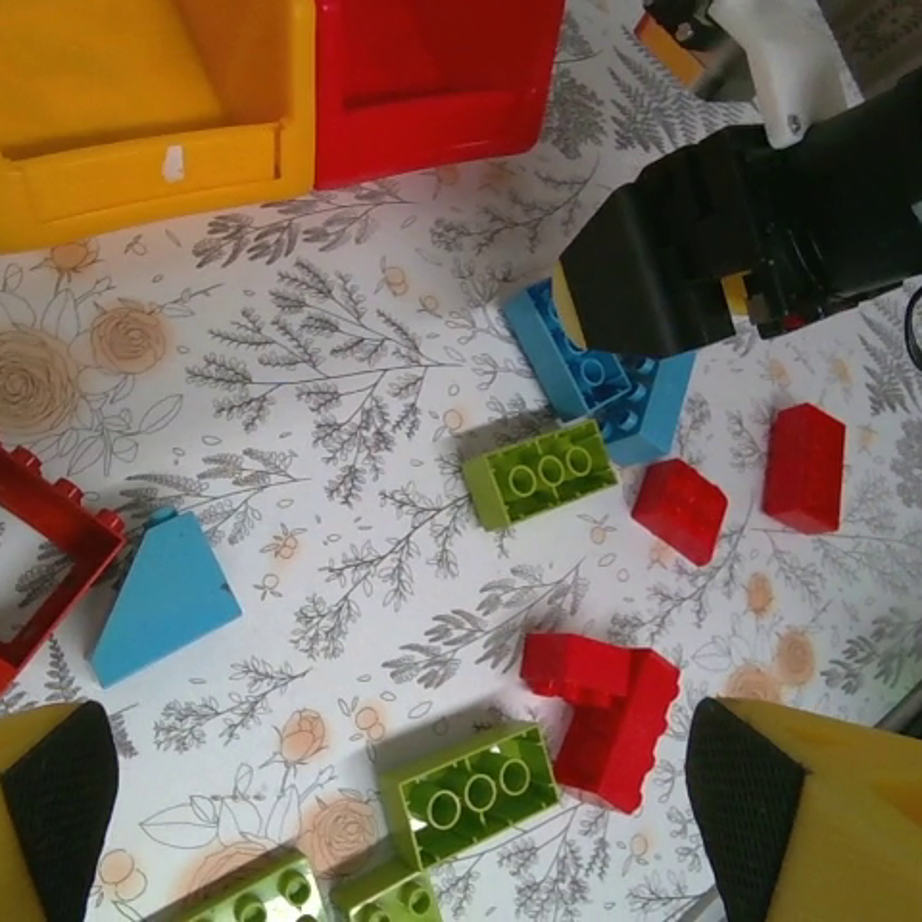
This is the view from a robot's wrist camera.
Q1. Gust hitting the blue brick @ (177,596) on its outward-facing side: would it move left or right in the photo?
A1. Right.

Q2. Where should a robot be, right or left of the blue brick @ (177,596), to push it away from the side edge of the picture it's nearest?
A2. Left.

